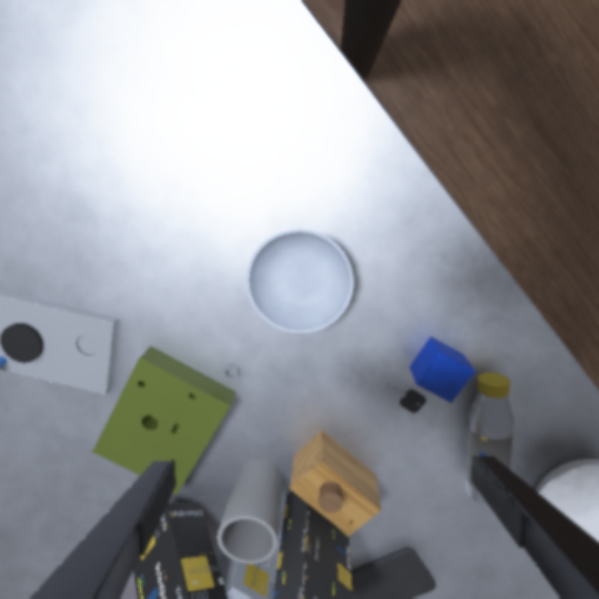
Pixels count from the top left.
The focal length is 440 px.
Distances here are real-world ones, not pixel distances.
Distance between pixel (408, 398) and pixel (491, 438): 89 mm
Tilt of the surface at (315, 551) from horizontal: 90°
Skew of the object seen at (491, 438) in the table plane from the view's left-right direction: 86°
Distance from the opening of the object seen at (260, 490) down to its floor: 87 mm
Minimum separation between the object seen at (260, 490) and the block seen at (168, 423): 50 mm
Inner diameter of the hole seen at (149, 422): 19 mm
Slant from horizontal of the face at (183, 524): 90°
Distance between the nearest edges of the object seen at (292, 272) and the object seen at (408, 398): 104 mm
